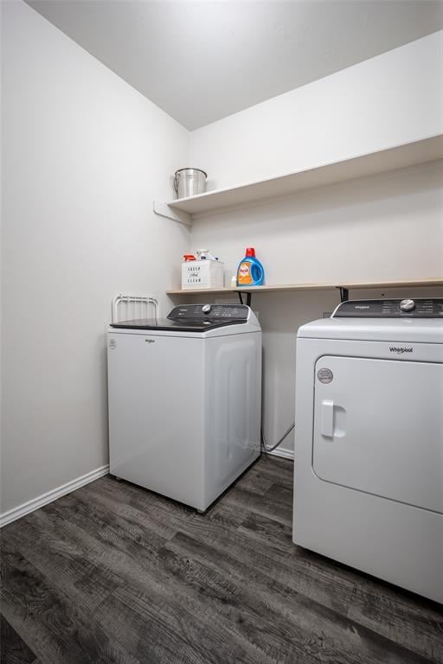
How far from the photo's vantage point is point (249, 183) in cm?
183

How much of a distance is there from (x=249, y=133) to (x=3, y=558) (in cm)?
276

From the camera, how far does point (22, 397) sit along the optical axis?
4.74 ft

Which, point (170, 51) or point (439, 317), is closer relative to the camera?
point (439, 317)

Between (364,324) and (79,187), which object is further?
(79,187)

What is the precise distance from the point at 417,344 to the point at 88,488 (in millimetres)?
1794

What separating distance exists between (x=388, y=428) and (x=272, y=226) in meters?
1.52

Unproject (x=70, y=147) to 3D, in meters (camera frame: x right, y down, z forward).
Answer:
(-0.81, -0.99, 1.60)

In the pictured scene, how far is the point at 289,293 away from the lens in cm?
203

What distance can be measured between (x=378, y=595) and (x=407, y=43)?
2.60m

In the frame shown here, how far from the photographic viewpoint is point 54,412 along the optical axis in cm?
158

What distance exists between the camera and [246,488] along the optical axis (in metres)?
1.71

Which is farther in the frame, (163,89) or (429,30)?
(163,89)

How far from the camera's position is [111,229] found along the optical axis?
6.02ft

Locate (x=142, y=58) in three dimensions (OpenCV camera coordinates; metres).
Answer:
(-0.46, -1.60, 1.74)

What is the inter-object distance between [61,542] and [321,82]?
288 cm

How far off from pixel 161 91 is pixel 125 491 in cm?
254

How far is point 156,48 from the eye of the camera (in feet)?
5.49

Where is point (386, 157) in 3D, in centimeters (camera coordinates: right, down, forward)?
(84, -89, 151)

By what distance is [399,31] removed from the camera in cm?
155

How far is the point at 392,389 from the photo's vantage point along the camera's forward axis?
103cm

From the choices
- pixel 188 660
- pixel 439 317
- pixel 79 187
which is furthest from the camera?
pixel 79 187

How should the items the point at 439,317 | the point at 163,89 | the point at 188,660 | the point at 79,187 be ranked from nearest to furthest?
the point at 188,660 < the point at 439,317 < the point at 79,187 < the point at 163,89
